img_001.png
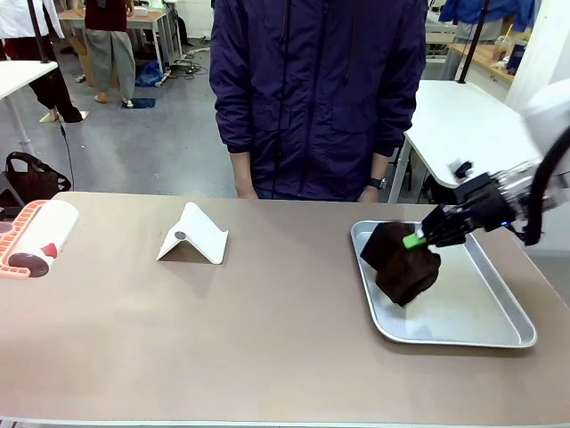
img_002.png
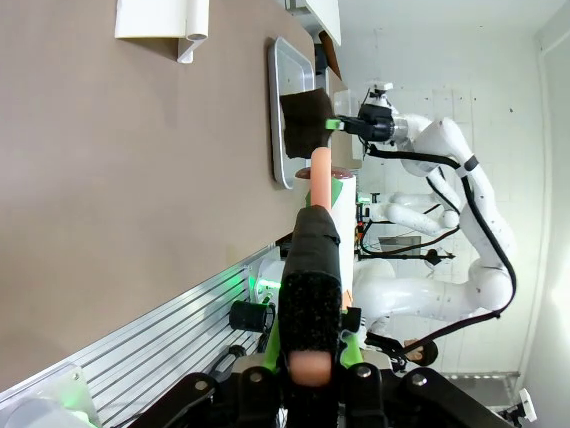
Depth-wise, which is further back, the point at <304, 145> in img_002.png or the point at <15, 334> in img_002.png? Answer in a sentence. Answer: Comparing the point at <304, 145> in img_002.png with the point at <15, 334> in img_002.png, the object at greater depth is the point at <304, 145> in img_002.png.
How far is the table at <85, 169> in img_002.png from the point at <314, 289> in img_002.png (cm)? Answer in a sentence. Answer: distance from the table at <85, 169> in img_002.png to the point at <314, 289> in img_002.png is roughly 32.6 cm
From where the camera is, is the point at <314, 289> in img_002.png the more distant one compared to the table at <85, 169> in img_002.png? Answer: No
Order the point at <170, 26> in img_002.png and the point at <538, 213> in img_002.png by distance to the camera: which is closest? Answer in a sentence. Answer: The nearer to the camera, of the point at <170, 26> in img_002.png and the point at <538, 213> in img_002.png, is the point at <170, 26> in img_002.png.
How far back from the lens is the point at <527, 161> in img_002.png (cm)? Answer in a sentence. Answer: In camera coordinates, the point at <527, 161> in img_002.png has a depth of 304.5 cm.
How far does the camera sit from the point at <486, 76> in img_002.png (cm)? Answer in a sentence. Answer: The point at <486, 76> in img_002.png is at a depth of 303.2 cm.
